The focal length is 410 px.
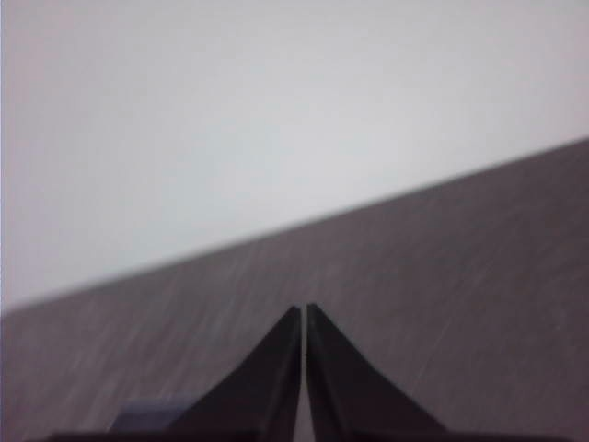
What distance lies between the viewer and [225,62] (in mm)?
694

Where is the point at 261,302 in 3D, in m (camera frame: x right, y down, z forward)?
(-0.062, 0.126, 0.636)

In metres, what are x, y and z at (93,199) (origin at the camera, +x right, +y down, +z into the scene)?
(-0.431, -0.042, 0.862)

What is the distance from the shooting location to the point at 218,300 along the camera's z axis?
0.686 m

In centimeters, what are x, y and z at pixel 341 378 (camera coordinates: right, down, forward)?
(0.8, 3.1, 8.3)

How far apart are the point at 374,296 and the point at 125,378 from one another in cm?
37.0

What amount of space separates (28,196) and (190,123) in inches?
16.31

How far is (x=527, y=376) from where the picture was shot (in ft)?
1.231

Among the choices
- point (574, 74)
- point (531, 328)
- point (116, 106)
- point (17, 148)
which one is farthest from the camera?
point (17, 148)

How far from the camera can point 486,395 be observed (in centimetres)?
37.4

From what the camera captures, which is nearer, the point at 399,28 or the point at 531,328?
the point at 531,328

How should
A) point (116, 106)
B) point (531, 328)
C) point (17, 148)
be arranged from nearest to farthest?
1. point (531, 328)
2. point (116, 106)
3. point (17, 148)

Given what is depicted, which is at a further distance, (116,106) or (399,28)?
(116,106)

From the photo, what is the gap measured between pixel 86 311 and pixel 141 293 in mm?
130

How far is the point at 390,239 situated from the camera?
0.650m

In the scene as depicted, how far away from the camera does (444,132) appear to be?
2.292 feet

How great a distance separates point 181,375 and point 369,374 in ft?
1.749

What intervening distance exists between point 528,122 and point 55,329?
939 millimetres

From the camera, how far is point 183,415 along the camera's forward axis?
71 mm

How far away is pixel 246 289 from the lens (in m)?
0.686

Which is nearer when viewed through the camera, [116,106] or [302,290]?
[302,290]

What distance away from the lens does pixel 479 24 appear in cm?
61.8

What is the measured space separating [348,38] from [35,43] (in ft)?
1.767
